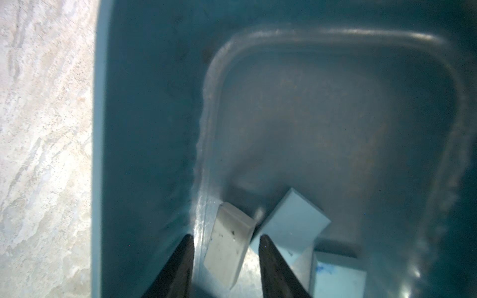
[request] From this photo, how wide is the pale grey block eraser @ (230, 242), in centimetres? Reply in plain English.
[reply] Width-wise, the pale grey block eraser @ (230, 242) comes in at 2.5 cm.
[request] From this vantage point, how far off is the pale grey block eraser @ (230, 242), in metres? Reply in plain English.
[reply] In this image, the depth of the pale grey block eraser @ (230, 242) is roughly 0.107 m.
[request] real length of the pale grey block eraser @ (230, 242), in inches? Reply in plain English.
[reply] The estimate for the length of the pale grey block eraser @ (230, 242) is 2.0 in.
